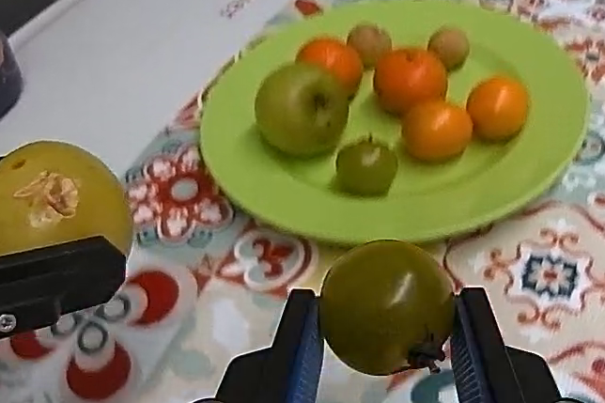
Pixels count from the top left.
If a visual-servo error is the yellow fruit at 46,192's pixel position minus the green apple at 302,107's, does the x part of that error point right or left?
left
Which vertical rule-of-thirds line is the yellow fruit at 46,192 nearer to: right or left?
left
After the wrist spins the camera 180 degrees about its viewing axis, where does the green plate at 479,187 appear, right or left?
left
